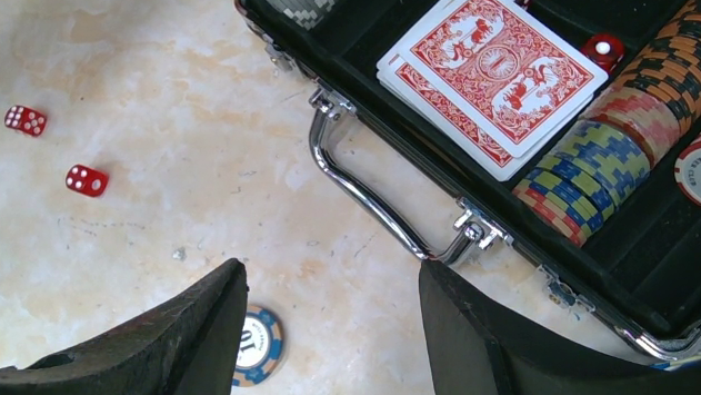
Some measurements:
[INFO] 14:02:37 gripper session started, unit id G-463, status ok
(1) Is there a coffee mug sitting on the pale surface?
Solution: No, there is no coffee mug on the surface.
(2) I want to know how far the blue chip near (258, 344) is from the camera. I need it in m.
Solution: 0.261
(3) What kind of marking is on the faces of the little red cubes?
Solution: White dots
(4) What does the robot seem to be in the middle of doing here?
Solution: Packing or unpacking a poker set
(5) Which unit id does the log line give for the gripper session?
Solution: The log line gives the unit id as G-463.
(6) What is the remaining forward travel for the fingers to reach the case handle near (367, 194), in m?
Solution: 0.095
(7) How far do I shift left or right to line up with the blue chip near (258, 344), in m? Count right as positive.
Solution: -0.045
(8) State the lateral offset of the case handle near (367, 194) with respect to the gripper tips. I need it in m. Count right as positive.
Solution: 0.015
